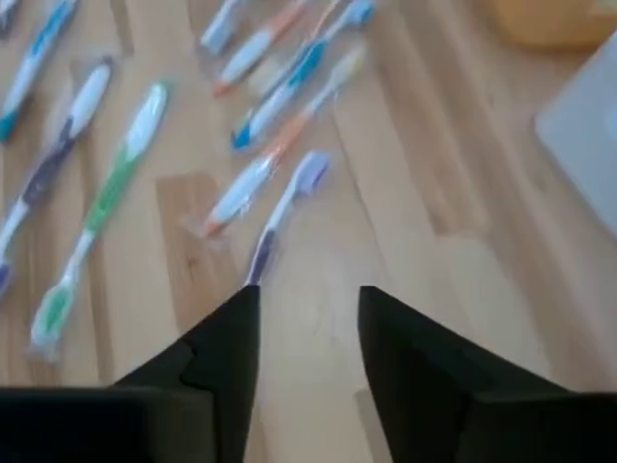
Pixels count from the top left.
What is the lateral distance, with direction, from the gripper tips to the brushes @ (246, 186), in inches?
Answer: Left: 1.0 in
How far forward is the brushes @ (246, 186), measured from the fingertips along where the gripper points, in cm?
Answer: 16.3 cm
